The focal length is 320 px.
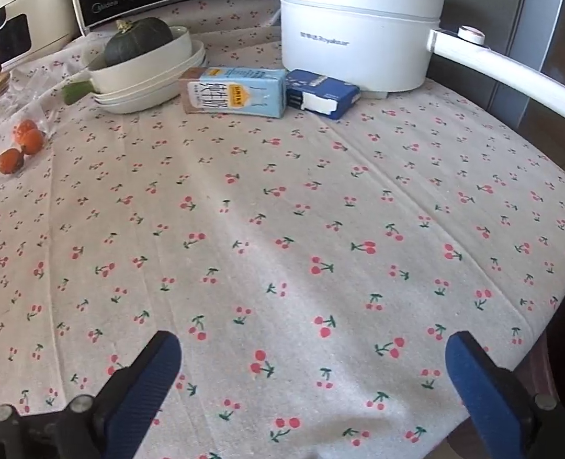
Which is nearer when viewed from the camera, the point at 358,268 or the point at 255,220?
the point at 358,268

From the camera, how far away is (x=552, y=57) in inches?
12.46

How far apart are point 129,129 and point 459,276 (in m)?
0.38

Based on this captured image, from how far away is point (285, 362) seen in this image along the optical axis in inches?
6.90

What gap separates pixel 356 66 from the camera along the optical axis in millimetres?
344

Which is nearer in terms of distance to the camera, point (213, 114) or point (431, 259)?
point (431, 259)

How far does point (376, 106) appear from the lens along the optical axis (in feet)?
1.18

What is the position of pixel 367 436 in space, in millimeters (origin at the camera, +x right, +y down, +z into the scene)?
(41, 105, 134)

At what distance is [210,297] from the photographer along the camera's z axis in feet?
0.68

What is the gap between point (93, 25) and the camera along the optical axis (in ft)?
1.13

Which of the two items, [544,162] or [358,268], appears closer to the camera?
[358,268]

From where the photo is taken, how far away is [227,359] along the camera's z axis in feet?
0.58

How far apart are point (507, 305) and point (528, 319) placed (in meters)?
0.02

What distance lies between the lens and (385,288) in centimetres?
19.5

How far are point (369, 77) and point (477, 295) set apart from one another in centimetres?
28.6

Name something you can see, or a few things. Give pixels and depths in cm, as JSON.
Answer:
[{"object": "small blue box", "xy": [323, 93], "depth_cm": 33.2}, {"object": "white electric pot", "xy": [362, 47], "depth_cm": 32.3}, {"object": "milk carton", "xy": [234, 91], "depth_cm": 31.9}]

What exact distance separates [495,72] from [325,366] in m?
0.38

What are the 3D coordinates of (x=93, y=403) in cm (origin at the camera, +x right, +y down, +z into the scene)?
(-5.2, 4.5, 6.5)
